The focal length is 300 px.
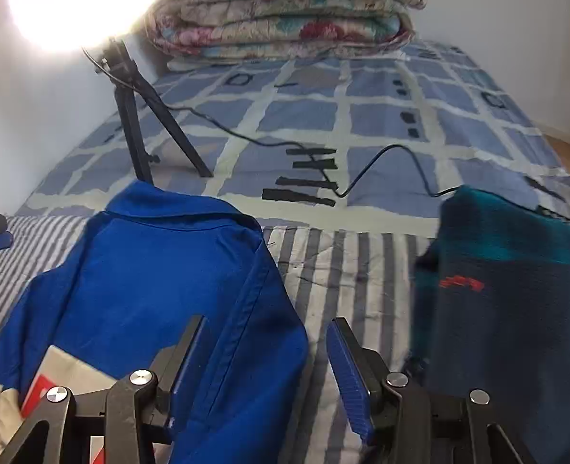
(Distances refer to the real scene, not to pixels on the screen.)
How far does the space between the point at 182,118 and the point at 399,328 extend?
0.506m

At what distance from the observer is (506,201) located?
0.517ft

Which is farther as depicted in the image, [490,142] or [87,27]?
[490,142]

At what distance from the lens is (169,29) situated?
26.24 inches

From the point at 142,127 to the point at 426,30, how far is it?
120.1 centimetres

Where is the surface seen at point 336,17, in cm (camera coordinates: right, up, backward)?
(14.6, 56.7, -62.1)

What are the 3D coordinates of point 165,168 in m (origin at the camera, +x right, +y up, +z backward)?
(-0.173, 0.094, -0.398)

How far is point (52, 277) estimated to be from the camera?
25.3cm

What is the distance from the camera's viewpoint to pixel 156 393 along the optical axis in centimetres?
6.7

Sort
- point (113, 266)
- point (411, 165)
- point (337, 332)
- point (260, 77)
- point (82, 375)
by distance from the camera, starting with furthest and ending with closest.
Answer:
point (260, 77) → point (411, 165) → point (113, 266) → point (82, 375) → point (337, 332)

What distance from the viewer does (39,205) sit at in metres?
0.392

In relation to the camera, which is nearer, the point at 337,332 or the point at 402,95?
the point at 337,332

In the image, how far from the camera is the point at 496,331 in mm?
123

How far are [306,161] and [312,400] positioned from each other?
278 mm

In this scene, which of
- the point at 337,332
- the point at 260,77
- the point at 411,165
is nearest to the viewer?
the point at 337,332

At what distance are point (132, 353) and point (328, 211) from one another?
223 millimetres

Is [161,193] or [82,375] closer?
[82,375]

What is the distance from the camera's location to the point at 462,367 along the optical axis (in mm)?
119

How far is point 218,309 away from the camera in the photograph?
20.5 centimetres

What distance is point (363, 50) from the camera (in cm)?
67.8

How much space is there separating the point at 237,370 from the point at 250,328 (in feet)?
0.101

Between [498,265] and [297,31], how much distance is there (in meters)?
0.766

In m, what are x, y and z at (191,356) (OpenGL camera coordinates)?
(-0.029, -0.039, -0.084)
